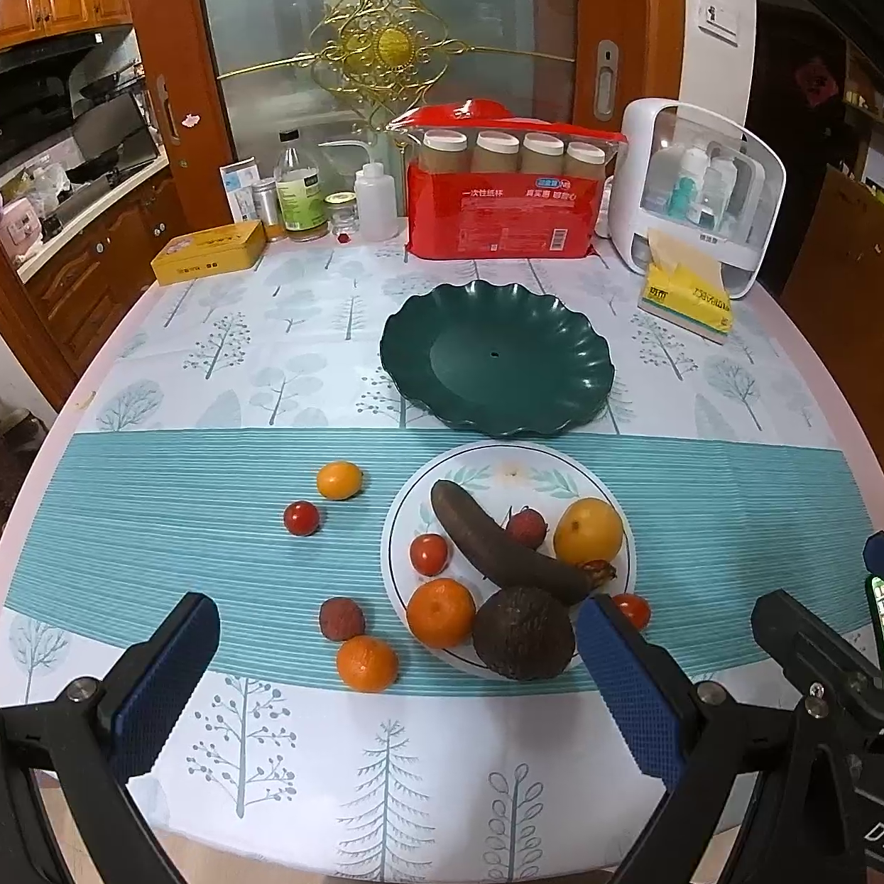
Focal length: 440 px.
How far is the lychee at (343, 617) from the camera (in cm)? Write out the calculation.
Real size ≈ 3.1 cm
Opposite edges: (318, 625), (363, 612)
Size in the image = sqrt((363 - 318)^2 + (625 - 612)^2) = 47 px
Depth = focal length * real size / size in the image = 440 * 3.1 / 47 = 29.0 cm
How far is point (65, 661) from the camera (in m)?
0.279
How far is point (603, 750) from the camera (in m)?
0.230
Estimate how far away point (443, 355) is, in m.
0.443
